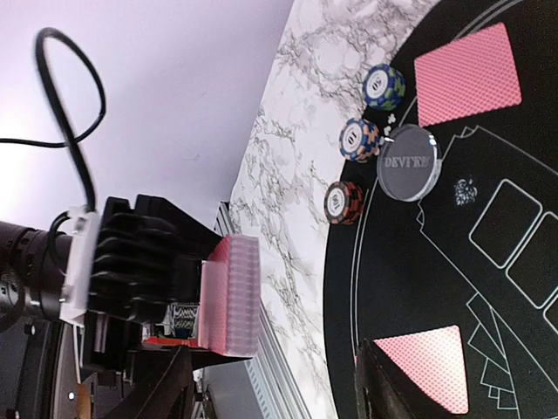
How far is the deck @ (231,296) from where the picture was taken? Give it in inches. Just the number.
5.5
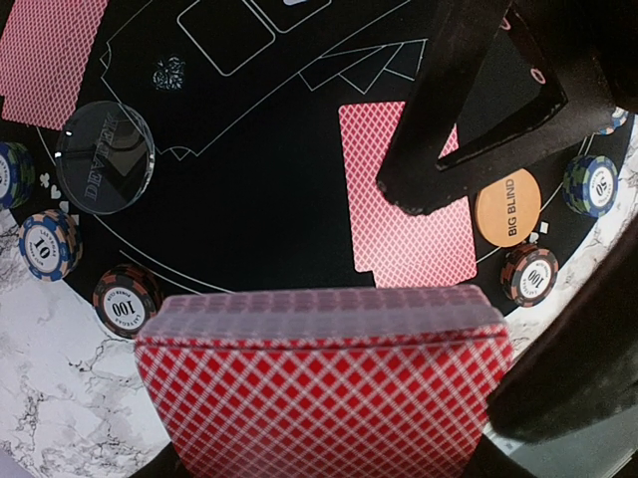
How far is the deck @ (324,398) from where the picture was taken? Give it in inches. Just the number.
1.9
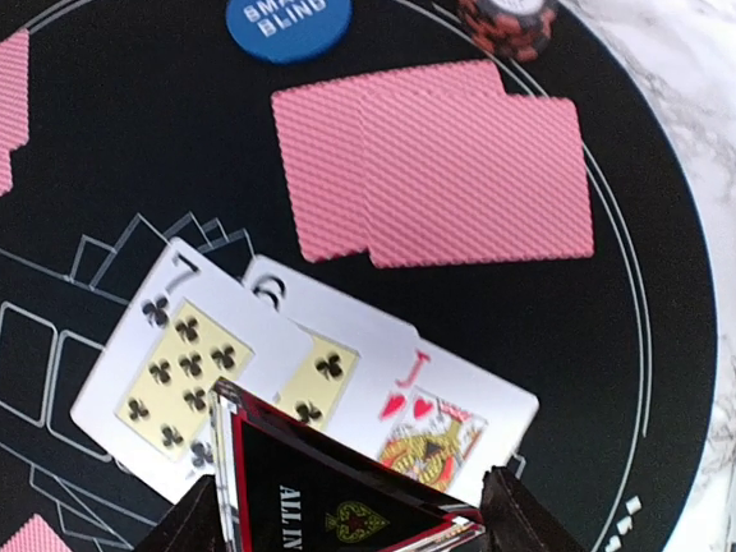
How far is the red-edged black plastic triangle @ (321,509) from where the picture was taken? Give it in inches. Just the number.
3.4
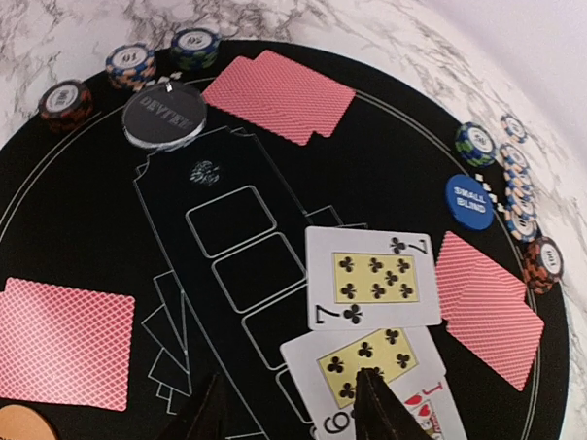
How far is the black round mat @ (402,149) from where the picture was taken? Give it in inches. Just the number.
9.9
